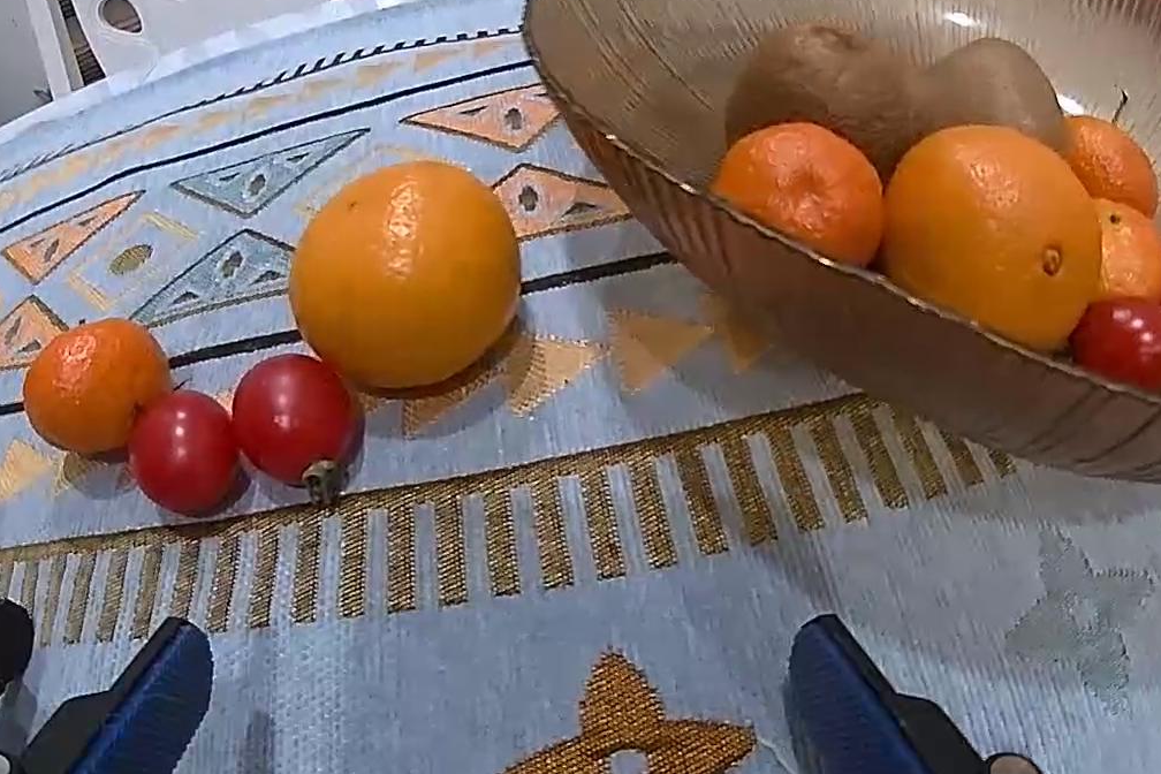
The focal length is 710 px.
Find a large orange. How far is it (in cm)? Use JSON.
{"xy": [407, 267], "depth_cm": 14.8}
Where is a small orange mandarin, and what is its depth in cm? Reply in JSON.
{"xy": [86, 387], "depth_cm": 15.9}
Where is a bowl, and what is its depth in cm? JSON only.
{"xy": [643, 28], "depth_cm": 20.6}
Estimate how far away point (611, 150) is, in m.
0.12
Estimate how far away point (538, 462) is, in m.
0.16
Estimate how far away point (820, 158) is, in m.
0.14
